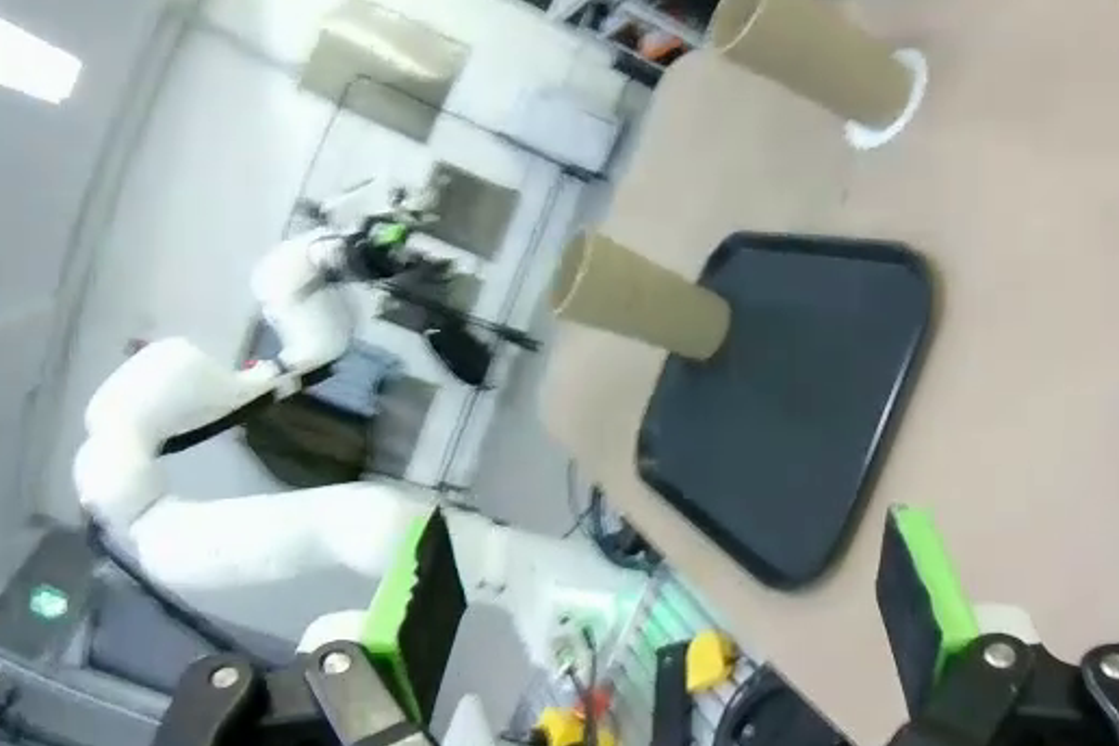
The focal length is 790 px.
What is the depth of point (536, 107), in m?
4.184
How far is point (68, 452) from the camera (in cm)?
358.6
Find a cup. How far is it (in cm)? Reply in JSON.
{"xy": [608, 289], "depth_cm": 67.1}
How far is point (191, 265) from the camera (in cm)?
378.4
